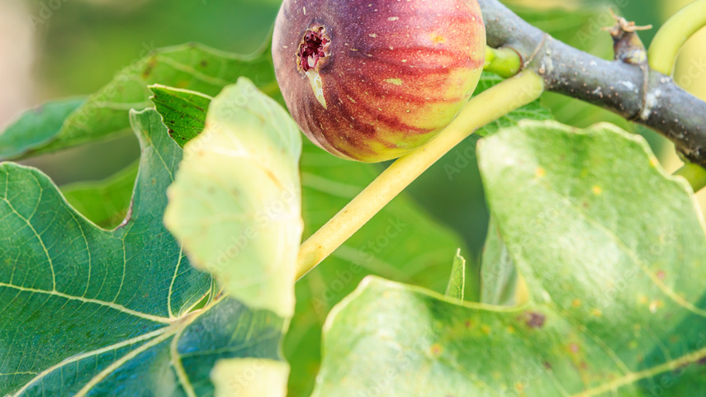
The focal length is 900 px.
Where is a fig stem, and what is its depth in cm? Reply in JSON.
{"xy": [418, 164], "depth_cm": 21.5}
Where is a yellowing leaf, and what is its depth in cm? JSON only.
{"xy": [242, 199], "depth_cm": 17.8}
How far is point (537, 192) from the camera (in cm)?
19.1
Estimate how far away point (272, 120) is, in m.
0.187
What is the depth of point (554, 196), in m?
0.190
